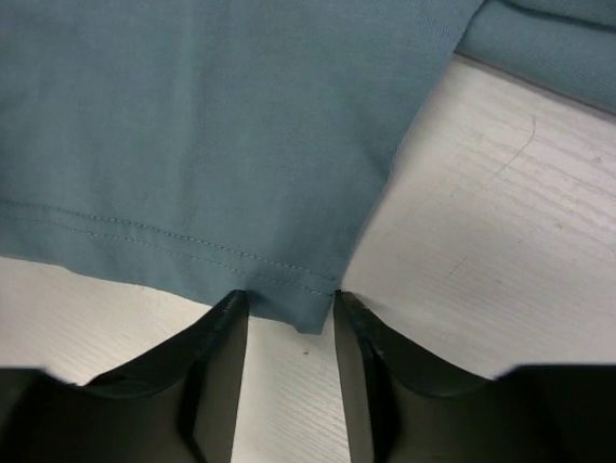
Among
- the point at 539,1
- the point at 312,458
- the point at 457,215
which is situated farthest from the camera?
the point at 312,458

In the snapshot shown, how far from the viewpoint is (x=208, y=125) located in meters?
0.141

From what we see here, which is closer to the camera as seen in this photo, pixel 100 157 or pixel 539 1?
pixel 539 1

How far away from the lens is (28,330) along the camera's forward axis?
186 mm

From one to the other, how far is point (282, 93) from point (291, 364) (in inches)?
3.87

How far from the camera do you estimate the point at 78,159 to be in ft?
0.512

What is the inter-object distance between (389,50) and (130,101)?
88 mm

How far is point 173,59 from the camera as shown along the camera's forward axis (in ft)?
0.455

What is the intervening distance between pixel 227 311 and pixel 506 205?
0.089 m

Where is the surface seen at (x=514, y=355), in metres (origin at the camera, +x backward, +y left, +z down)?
(-0.144, -0.069, 0.041)

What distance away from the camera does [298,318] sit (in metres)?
0.154

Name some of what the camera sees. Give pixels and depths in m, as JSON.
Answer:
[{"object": "shirt", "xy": [564, 37], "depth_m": 0.116}, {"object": "t-shirt", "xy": [164, 113], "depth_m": 0.145}]

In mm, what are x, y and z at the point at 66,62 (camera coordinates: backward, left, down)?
(-148, 86, -60)

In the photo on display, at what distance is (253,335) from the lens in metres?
0.155

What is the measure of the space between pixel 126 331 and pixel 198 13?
0.125 m

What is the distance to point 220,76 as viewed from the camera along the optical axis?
13.6 centimetres

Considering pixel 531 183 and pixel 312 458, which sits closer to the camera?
pixel 531 183

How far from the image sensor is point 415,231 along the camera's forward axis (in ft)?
0.458
